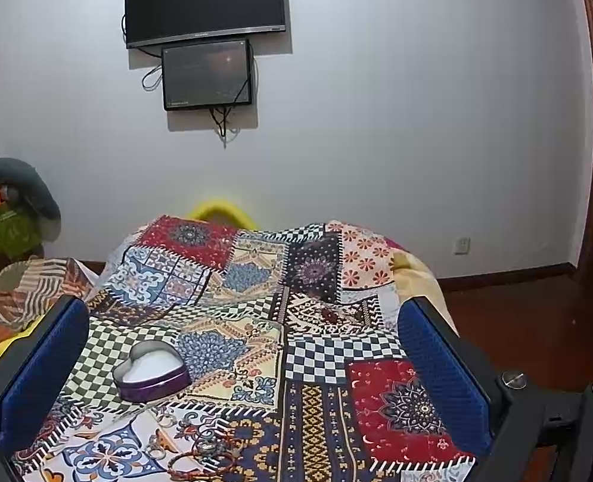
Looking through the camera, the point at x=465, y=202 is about 5.6 ft away.
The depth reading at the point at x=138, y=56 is 4.7 ft.
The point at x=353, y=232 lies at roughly 3.2 ft from the camera.
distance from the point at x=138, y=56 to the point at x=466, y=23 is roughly 5.2 ft
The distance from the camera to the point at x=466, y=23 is 4.6 ft.
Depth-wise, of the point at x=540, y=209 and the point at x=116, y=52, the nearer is the point at x=116, y=52.
